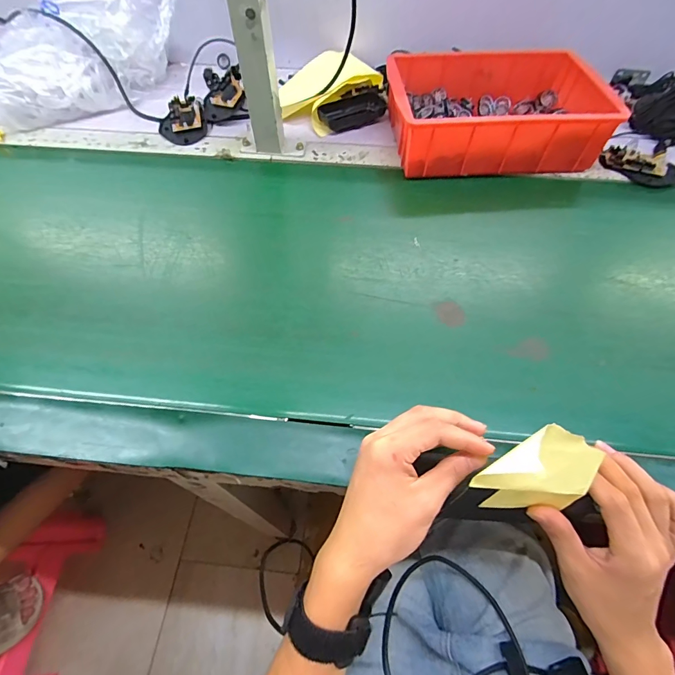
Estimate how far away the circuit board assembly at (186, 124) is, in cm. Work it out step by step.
Edge pixels: (177, 96), (177, 145)
True size ≈ 7.8 cm
Apparent size = 145 - 96 = 49 px
Focal length ≈ 380 px
Distance = focal length × true size / apparent size = 380 × 7.8 / 49 = 60.5 cm
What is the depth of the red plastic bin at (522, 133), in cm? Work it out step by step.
Edge pixels: (389, 117), (627, 107)
True size ≈ 35.2 cm
Apparent size = √((627 - 389)² + (117 - 107)²) = 238 px
Distance = focal length × true size / apparent size = 380 × 35.2 / 238 = 56.2 cm
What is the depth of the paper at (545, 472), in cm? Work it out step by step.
Edge pixels: (481, 507), (583, 437)
True size ≈ 8.9 cm
Apparent size = √((583 - 481)² + (507 - 437)²) = 124 px
Distance = focal length × true size / apparent size = 380 × 8.9 / 124 = 27.3 cm
